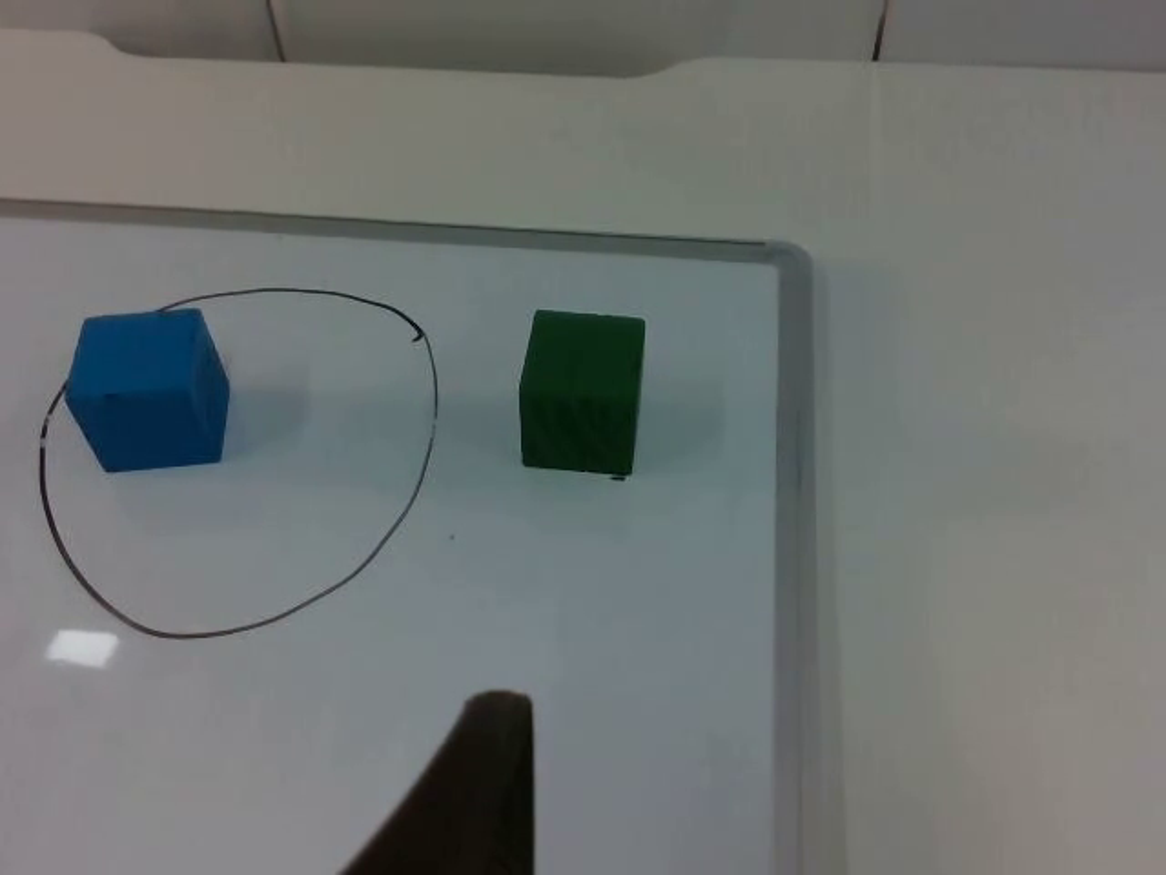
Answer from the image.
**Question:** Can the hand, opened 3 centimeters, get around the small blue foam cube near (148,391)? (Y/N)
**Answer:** N

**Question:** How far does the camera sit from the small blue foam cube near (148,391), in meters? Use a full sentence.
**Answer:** Along the camera's viewing axis, the small blue foam cube near (148,391) is 0.455 meters out.

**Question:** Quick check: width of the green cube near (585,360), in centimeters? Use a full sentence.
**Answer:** A gripper closing on the green cube near (585,360) needs an opening of about 4.8 centimeters.

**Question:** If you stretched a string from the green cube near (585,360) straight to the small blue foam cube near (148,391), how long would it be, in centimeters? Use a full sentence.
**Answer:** distance from the green cube near (585,360) to the small blue foam cube near (148,391) is roughly 17.9 centimeters

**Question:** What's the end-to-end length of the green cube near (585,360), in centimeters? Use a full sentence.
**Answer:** At its longest, the green cube near (585,360) measures roughly 6.7 centimeters.

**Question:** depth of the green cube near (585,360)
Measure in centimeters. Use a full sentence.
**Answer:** The green cube near (585,360) appears at a camera distance of 46.0 centimeters.

